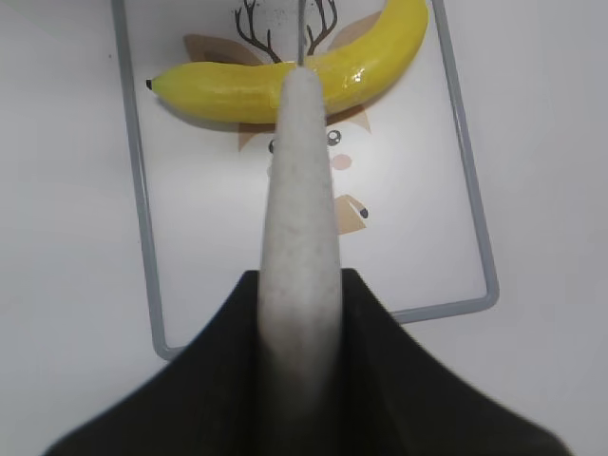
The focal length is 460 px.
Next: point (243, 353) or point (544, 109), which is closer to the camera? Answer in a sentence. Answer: Comparing point (243, 353) and point (544, 109), the smaller distance from the camera belongs to point (243, 353).
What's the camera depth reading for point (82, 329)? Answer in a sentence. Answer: The distance from the camera to point (82, 329) is 30.0 centimetres.
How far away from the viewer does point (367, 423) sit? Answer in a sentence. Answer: From the lens, point (367, 423) is about 7.2 centimetres away.
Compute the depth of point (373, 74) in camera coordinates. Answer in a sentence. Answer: Looking through the camera, point (373, 74) is about 28.5 centimetres away.
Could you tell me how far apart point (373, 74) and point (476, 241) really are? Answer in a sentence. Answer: The straight-line distance between point (373, 74) and point (476, 241) is 12.6 centimetres.
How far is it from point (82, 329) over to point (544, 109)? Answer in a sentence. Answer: The direct distance between point (82, 329) and point (544, 109) works out to 33.6 centimetres.
